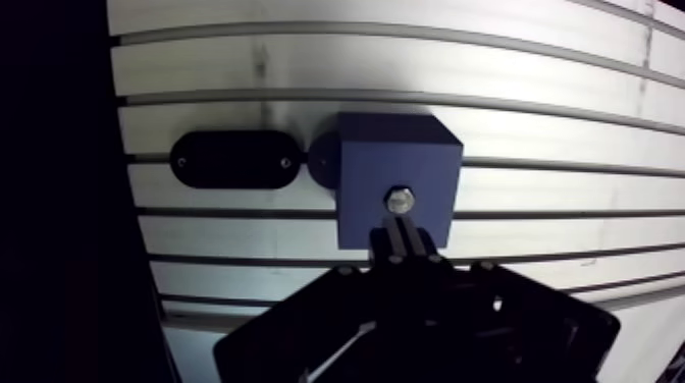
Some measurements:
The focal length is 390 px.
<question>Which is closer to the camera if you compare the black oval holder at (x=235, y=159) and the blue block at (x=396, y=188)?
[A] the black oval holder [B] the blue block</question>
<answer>[B]</answer>
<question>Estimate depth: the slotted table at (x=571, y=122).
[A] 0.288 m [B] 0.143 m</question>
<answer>[A]</answer>
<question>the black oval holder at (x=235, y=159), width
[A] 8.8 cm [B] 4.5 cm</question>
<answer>[B]</answer>
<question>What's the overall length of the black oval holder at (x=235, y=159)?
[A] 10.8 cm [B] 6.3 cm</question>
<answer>[A]</answer>
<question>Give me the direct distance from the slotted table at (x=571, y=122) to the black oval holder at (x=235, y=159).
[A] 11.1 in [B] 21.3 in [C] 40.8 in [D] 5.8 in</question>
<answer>[A]</answer>
